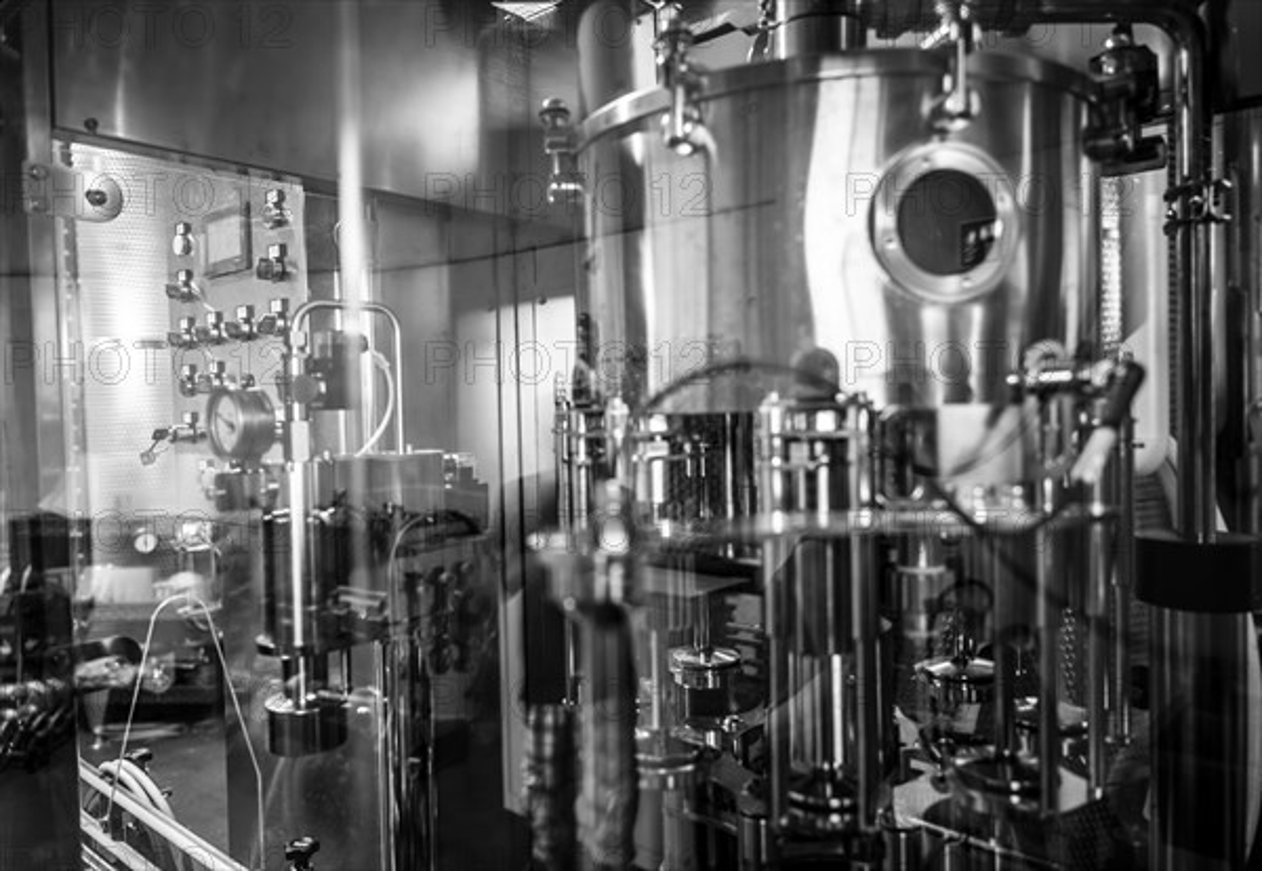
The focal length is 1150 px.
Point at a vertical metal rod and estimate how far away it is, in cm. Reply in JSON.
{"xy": [1048, 657], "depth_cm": 107.6}
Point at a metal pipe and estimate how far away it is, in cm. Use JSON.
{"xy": [1122, 588], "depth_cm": 127.3}
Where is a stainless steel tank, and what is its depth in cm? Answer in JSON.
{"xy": [840, 230], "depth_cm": 111.4}
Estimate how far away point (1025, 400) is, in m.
1.09
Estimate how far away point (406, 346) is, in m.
1.65
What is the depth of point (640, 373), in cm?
127.3
